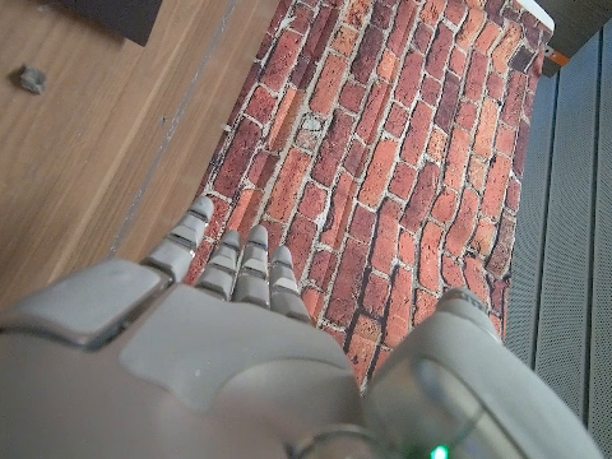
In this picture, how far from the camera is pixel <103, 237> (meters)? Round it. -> 0.27 m
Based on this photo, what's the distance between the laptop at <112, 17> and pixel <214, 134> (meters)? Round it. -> 0.43 m
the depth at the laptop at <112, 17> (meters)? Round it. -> 0.16 m
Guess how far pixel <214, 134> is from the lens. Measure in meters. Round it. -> 0.58 m
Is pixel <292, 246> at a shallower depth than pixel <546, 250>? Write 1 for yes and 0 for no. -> 1
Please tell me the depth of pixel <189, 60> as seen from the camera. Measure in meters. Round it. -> 0.33 m
